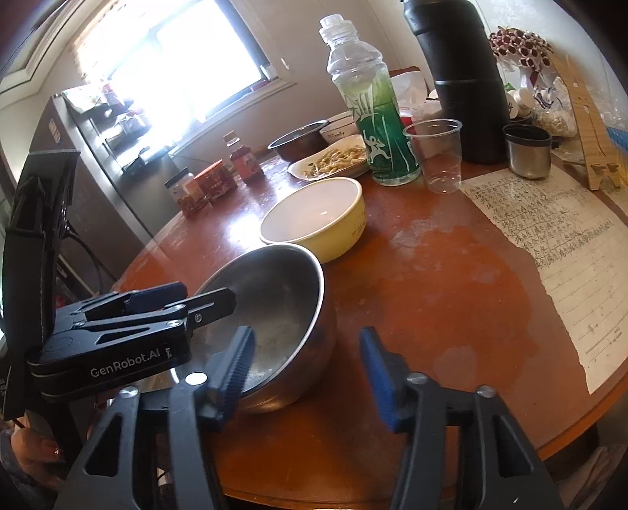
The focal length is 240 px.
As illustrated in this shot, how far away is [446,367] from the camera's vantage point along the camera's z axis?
11.9cm

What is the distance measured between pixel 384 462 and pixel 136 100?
1.673 metres

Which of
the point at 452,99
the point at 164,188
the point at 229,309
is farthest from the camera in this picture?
the point at 164,188

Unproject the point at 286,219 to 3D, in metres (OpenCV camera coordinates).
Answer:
(-0.026, -0.055, 0.269)

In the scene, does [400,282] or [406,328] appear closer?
[406,328]

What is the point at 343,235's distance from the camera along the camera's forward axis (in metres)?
0.208

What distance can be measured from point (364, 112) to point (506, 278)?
0.727ft

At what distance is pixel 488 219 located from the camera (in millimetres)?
178

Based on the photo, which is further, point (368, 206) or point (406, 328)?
point (368, 206)

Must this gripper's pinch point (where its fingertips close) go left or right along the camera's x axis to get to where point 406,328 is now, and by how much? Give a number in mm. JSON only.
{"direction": "right", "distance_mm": 64}

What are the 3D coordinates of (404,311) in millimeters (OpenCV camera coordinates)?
(67, 30, 161)

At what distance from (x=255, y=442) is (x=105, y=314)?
140mm

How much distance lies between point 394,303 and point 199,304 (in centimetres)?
13.4

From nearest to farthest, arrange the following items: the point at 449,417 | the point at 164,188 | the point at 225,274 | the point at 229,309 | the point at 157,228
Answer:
the point at 449,417 < the point at 229,309 < the point at 225,274 < the point at 157,228 < the point at 164,188

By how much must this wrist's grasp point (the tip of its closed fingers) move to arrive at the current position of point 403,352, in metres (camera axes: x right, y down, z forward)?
(0.059, 0.017, 0.011)

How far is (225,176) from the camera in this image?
0.615m

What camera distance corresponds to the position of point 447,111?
8.97 inches

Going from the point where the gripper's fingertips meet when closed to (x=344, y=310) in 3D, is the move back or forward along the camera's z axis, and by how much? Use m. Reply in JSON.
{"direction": "forward", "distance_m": 0.057}

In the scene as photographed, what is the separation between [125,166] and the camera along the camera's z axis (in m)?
0.897

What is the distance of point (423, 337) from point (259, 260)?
127mm

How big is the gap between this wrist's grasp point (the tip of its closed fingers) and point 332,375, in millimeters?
43

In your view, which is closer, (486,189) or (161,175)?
(486,189)

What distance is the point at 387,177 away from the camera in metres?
0.278

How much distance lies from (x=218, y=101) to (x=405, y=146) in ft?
4.854

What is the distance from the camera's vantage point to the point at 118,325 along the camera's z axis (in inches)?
3.65

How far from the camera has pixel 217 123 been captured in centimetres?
120.9

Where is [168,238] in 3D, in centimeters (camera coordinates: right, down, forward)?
(-42.4, -9.0, 63.6)
